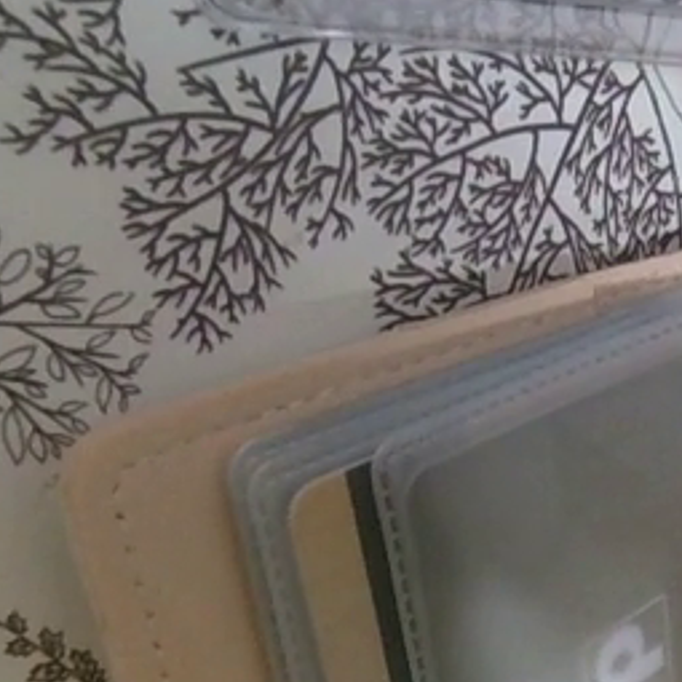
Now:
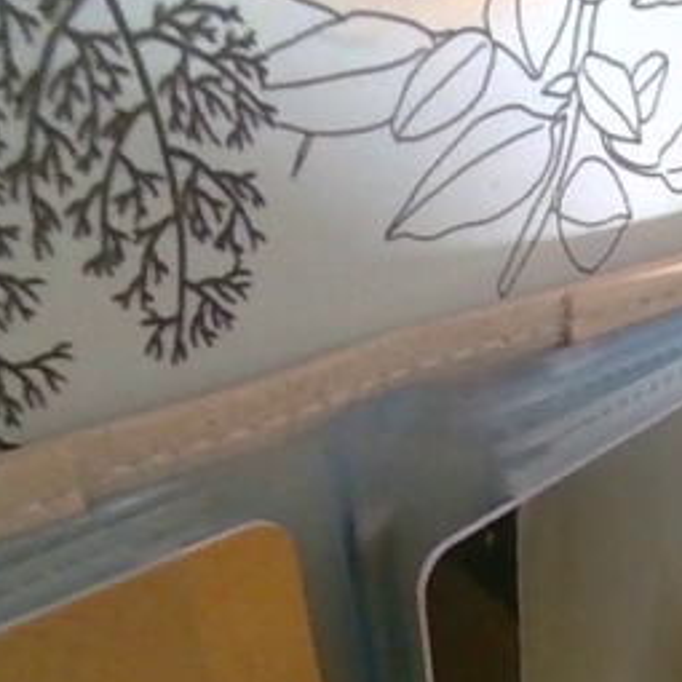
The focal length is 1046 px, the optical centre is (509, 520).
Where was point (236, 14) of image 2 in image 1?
out of view
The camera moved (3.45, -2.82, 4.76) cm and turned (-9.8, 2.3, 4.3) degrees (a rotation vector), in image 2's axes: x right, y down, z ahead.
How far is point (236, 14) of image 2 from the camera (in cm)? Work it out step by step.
Same point in image 1: out of view, so can't triangulate
Depth: about 6.7 cm
